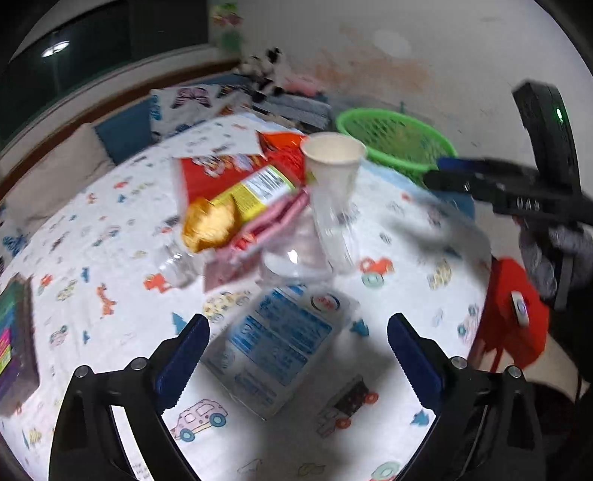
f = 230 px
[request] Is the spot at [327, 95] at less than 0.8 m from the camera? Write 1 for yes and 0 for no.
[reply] 0
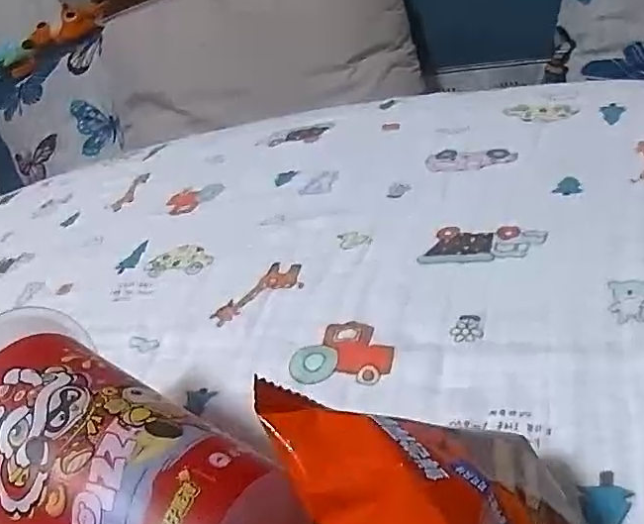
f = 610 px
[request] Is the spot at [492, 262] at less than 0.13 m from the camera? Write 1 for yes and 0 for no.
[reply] 0
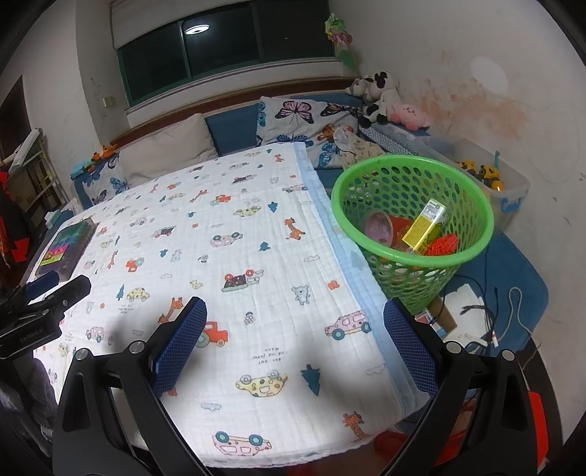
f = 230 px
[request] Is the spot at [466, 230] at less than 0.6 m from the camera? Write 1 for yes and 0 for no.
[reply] 1
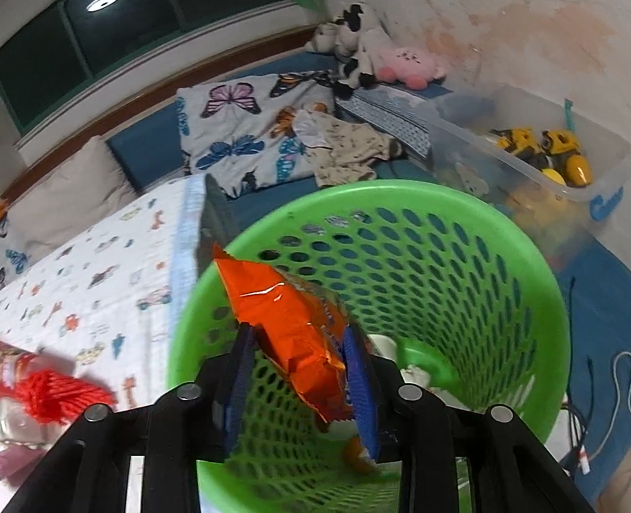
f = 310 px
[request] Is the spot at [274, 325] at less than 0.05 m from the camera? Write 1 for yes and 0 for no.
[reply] 0
